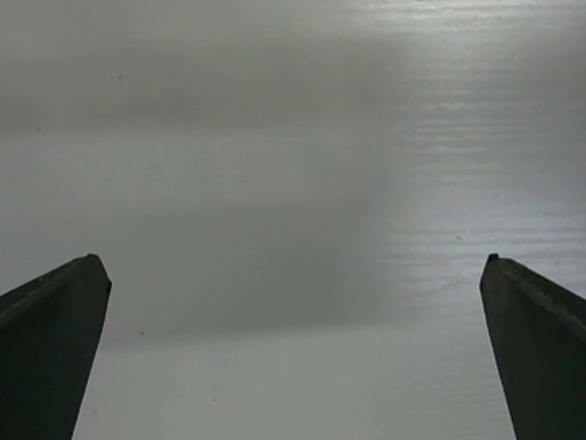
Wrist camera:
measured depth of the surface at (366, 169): 20cm
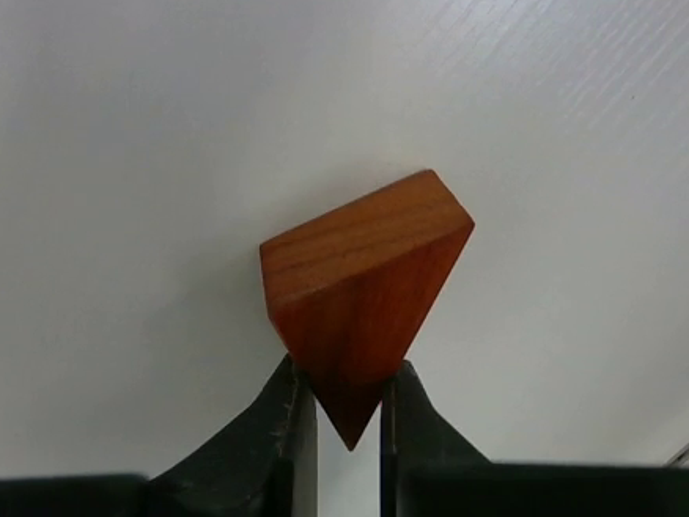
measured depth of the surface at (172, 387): 15cm
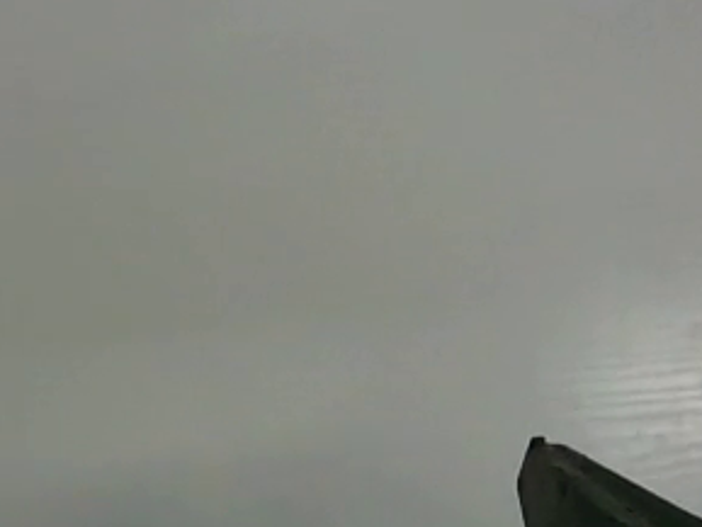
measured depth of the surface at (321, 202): 40cm
